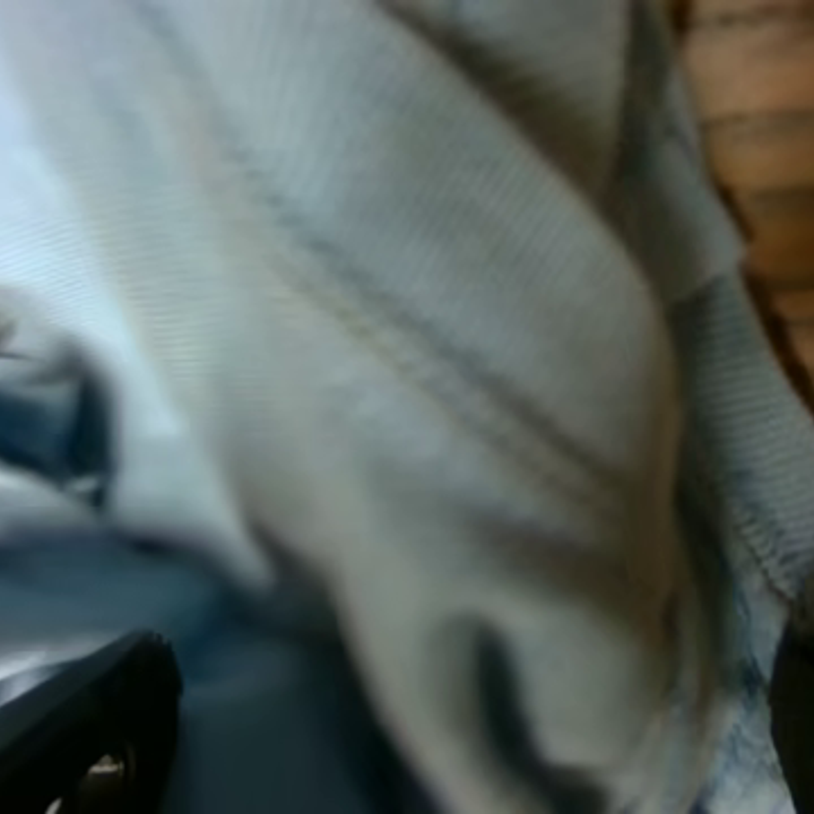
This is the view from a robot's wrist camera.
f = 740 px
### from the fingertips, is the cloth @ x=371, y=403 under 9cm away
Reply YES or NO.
YES

